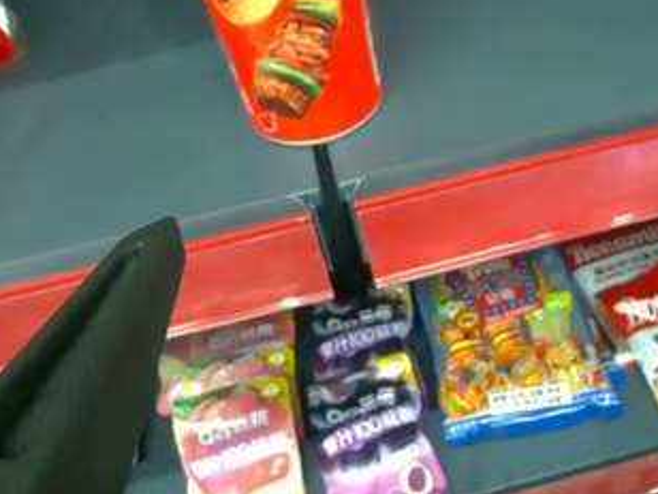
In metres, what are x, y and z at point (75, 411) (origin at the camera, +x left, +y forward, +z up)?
(0.031, 0.088, -0.020)

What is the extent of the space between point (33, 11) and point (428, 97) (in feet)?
0.88

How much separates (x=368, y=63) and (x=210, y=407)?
465 mm

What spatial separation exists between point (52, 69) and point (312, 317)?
411 mm

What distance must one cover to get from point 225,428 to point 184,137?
0.40m

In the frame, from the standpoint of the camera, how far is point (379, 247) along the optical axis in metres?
0.30

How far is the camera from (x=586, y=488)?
60.8cm

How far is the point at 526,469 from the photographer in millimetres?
613

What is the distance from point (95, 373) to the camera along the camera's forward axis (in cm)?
9.5

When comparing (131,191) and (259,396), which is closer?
(131,191)

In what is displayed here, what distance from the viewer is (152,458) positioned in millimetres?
718

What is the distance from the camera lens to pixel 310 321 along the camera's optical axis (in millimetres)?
756

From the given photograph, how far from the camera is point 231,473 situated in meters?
0.66

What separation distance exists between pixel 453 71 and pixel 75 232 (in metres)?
0.19

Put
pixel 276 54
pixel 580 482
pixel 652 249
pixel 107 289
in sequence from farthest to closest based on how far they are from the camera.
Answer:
pixel 652 249, pixel 580 482, pixel 276 54, pixel 107 289

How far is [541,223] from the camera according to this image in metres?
0.30

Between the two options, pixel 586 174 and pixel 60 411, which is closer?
pixel 60 411

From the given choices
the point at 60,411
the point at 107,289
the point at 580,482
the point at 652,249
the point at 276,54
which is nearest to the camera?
the point at 60,411

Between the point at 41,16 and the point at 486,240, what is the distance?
0.32 metres

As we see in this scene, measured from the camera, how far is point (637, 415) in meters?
0.62

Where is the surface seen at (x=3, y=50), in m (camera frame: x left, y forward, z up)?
(0.185, 0.426, 0.112)

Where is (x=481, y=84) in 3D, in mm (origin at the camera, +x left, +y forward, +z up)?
(-73, 329, 77)

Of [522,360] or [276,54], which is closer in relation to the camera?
[276,54]
